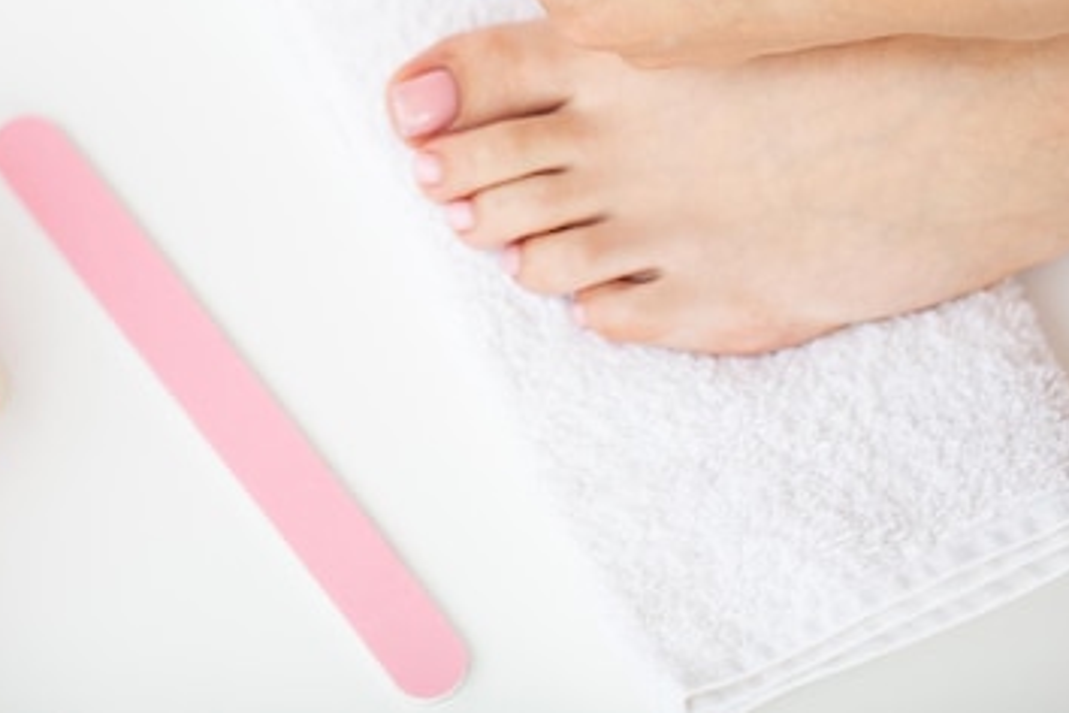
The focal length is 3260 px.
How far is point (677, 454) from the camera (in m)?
0.766
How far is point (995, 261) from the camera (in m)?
0.782
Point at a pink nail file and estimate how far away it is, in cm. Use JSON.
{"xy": [234, 409], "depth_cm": 77.8}
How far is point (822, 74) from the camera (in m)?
0.794
